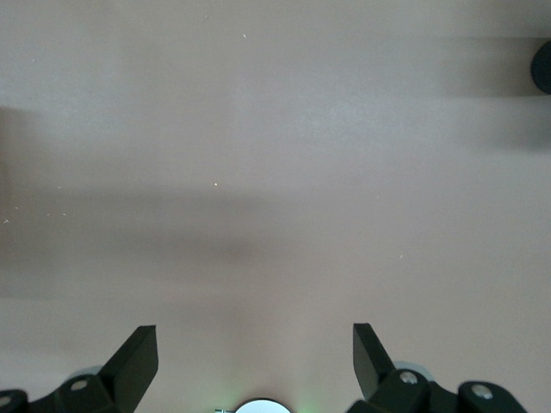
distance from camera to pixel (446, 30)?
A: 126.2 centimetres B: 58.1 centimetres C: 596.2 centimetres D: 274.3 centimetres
B: 58.1 centimetres
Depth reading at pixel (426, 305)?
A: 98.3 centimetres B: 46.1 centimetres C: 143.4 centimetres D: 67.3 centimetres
D: 67.3 centimetres
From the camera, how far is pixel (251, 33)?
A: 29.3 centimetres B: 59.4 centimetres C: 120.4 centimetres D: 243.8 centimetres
B: 59.4 centimetres
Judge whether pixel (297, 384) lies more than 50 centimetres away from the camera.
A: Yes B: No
A: Yes
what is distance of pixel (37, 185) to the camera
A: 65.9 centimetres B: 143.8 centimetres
A: 65.9 centimetres
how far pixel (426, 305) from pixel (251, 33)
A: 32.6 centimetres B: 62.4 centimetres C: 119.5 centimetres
B: 62.4 centimetres
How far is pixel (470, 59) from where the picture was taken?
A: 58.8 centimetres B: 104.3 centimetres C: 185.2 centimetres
A: 58.8 centimetres
